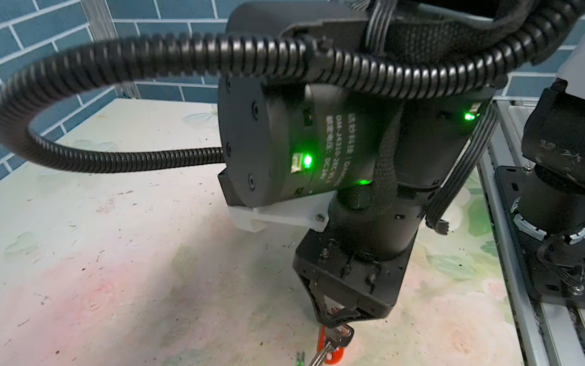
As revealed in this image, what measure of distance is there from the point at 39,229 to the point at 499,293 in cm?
52.3

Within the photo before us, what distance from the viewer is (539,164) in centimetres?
30.1

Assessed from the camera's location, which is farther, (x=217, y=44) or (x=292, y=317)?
(x=292, y=317)

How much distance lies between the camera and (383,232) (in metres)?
0.169

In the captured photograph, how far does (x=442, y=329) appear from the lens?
0.942 feet

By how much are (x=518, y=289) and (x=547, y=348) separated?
0.050 metres

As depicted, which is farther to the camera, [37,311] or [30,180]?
[30,180]

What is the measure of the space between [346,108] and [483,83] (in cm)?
4.0

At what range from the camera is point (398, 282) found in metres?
0.189

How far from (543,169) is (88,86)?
1.193 ft

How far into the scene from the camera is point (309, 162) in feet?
0.347

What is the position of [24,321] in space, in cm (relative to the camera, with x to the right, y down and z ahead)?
(-25.9, 12.5, 32.3)

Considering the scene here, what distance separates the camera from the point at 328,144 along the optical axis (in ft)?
0.346

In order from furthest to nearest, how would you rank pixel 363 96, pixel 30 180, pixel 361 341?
pixel 30 180, pixel 361 341, pixel 363 96

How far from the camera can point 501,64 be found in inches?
3.86

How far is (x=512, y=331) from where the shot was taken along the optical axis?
281mm

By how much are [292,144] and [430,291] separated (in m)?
0.275

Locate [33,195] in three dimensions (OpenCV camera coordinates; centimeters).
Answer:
(-36.3, 1.7, 47.7)

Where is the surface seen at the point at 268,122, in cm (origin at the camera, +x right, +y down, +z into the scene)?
(-0.7, -1.6, 9.9)

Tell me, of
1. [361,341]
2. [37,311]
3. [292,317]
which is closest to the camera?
[361,341]

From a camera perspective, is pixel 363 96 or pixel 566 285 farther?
pixel 566 285

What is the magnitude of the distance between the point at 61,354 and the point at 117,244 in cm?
12.1

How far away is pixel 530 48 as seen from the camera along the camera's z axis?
98 mm
